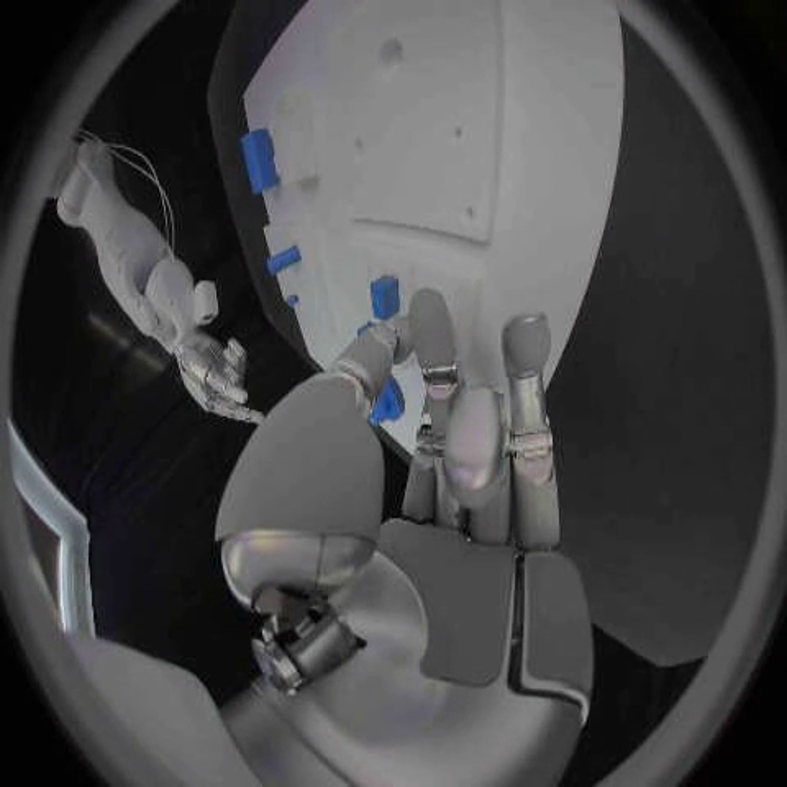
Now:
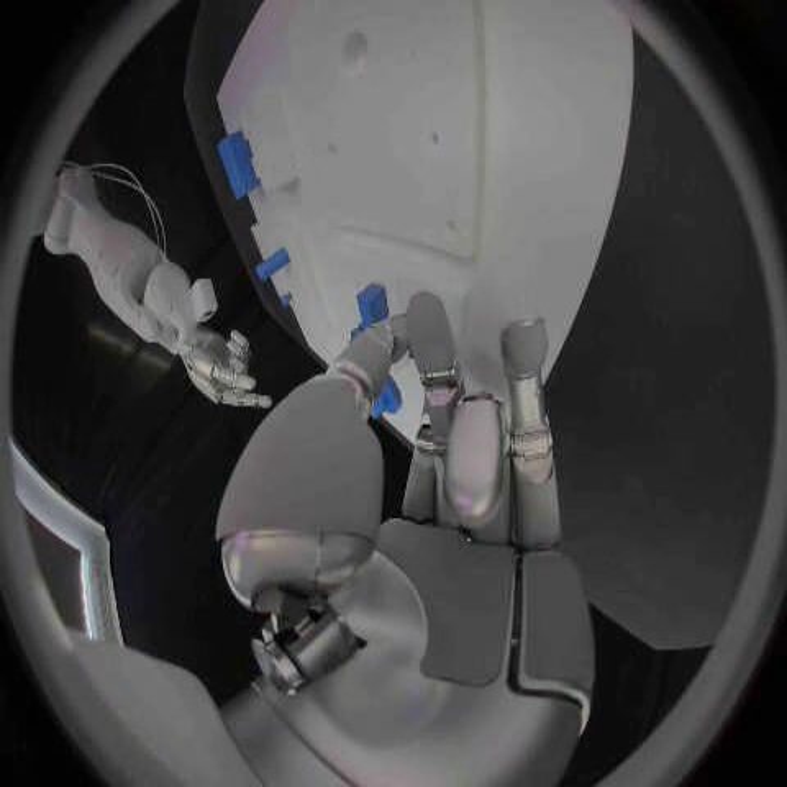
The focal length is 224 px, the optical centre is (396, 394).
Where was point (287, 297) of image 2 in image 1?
[292, 299]
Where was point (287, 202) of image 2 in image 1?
[305, 199]
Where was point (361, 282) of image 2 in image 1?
[373, 277]
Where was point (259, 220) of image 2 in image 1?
[272, 220]
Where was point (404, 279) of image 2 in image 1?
[418, 270]
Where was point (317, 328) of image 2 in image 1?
[320, 333]
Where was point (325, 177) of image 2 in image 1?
[348, 172]
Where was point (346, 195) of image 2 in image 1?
[368, 189]
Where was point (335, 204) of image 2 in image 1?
[355, 197]
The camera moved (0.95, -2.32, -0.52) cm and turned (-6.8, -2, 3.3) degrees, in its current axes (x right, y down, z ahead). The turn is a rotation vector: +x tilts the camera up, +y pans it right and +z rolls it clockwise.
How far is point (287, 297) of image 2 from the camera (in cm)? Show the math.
Same point in image 1: (292, 299)
Lens distortion: too large to triangulate
Depth ≈ 26.1 cm
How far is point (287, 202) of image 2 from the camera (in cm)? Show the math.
Same point in image 1: (305, 199)
Lens distortion: too large to triangulate
Depth ≈ 16.7 cm
